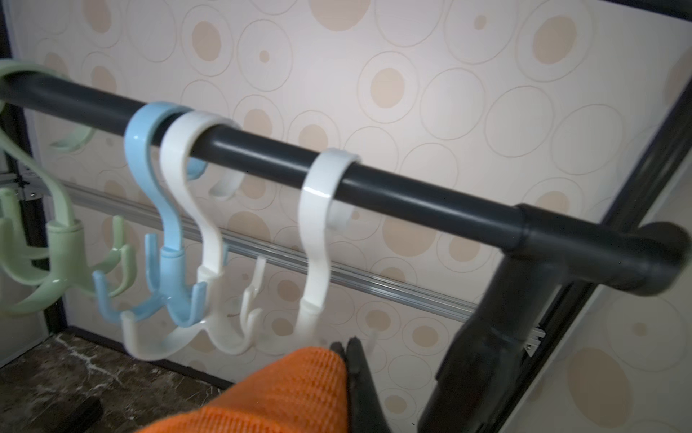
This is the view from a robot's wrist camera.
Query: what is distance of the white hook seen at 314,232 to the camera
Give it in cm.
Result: Roughly 10.9 cm from the viewpoint.
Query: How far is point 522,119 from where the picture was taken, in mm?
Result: Maybe 400 mm.
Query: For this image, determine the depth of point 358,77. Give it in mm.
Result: Depth: 416 mm.
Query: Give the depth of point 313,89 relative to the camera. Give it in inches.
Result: Depth: 17.0 in.
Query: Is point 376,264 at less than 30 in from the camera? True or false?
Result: True
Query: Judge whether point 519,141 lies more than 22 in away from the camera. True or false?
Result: False
